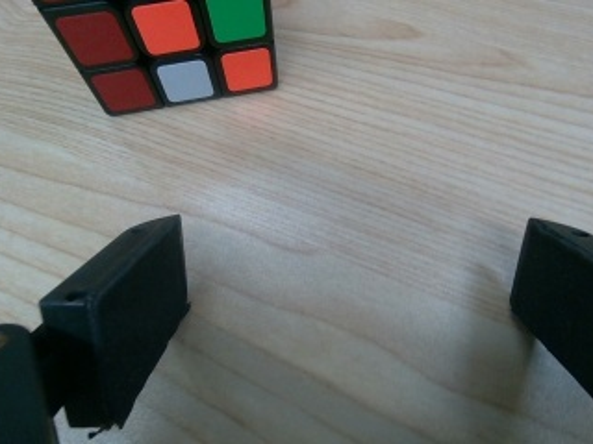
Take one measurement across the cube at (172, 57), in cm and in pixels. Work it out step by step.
Physical size ≈ 5.5 cm
Edge pixels: (69, 57), (273, 57)
Apparent size = 273 - 69 = 204 px
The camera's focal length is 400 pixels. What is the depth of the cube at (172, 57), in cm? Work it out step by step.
Depth = focal length · physical size / apparent size = 400 · 5.5 / 204 = 10.8 cm
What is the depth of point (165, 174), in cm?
11.8
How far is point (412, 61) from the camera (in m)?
0.139
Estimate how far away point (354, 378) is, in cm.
9.2
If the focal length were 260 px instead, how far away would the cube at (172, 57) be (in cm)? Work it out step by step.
Depth = focal length · physical size / apparent size = 260 · 5.5 / 204 = 7.0 cm
